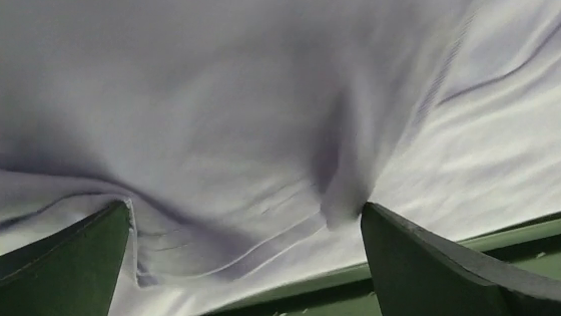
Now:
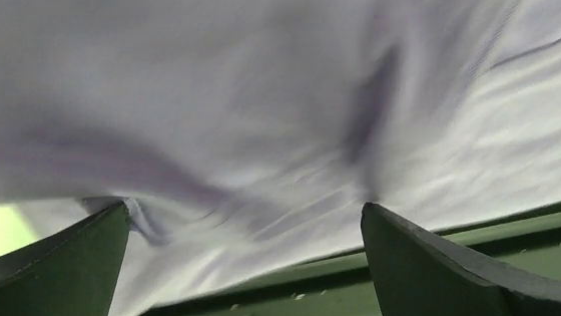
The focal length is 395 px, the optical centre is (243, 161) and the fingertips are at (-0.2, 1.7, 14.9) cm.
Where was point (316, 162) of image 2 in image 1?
[280, 194]
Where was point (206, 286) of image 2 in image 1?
[183, 313]
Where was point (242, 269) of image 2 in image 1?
[216, 297]
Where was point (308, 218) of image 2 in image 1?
[278, 247]
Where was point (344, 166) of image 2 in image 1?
[308, 197]
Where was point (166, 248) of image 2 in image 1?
[142, 278]
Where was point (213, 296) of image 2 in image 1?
out of view
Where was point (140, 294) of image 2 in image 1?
out of view
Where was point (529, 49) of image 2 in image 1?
[480, 83]
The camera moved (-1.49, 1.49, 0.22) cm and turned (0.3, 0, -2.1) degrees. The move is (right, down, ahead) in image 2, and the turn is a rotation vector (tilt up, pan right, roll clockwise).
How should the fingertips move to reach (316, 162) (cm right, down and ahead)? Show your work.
In image 1: (280, 194)
Lens distortion: small
Without the rotation = (280, 194) rotated by (-0.3, 0, 2.1) degrees = (279, 197)
Parallax in x = 279 - 316 = -37 px
Pixels from centre = 279 - 243 = 36 px
Depth = (focal length * move right - pixels from centre * move ahead) / parallax = (395 * (-1.49) - 36 * 0.22) / (-37) = (-588.55 - 7.92) / (-37) = -596.47 / (-37) = 16.1 cm
Right of the camera = (x - centre x) * depth / focal length = (316 - 243) * 16.1 / 395 = 3.0 cm
Down from the camera = (y - centre y) * depth / focal length = (162 - 161) * 16.1 / 395 = 0.0 cm
From the fingertips = (right, down, depth) - fingertips = (3.0, 0.0, 16.1) - (-0.2, 1.7, 14.9) = (3.2, -1.7, 1.2) cm
Would closing now pinch that exact spot? no
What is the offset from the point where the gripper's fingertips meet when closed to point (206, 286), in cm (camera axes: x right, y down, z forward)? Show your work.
In image 1: (183, 313)
Lens distortion: small
Without the rotation = (183, 313) rotated by (-0.3, 0, 2.1) degrees = (177, 313)
Parallax in x = 177 - 206 = -29 px
Pixels from centre = 177 - 243 = -66 px
Depth = (focal length * move right - pixels from centre * move ahead) / parallax = (395 * (-1.49) - (-66) * 0.22) / (-29) = (-588.55 - (-14.52)) / (-29) = -574.03 / (-29) = 19.8 cm
Right of the camera = (x - centre x) * depth / focal length = (206 - 243) * 19.8 / 395 = -1.9 cm
Down from the camera = (y - centre y) * depth / focal length = (286 - 161) * 19.8 / 395 = 6.3 cm
From the fingertips = (right, down, depth) - fingertips = (-1.9, 6.3, 19.8) - (-0.2, 1.7, 14.9) = (-1.7, 4.6, 4.9) cm
Would closing now pinch that exact spot? no
